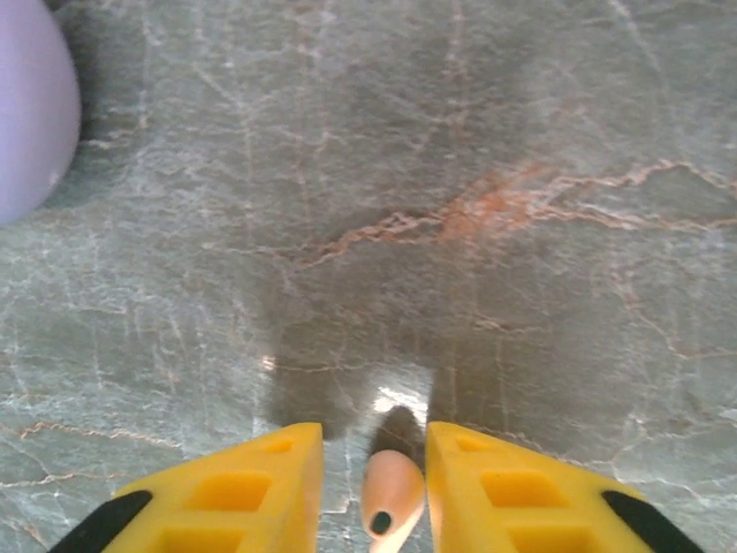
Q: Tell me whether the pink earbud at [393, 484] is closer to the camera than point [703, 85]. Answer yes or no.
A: No.
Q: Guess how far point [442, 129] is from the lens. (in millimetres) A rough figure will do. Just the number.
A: 75
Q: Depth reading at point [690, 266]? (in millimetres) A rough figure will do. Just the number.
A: 77
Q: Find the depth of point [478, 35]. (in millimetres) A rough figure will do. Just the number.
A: 70
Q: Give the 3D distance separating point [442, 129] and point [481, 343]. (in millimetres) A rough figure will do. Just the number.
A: 40
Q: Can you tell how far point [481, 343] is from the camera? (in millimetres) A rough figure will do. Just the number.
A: 87
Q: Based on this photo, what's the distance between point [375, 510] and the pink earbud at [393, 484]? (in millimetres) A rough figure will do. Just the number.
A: 6
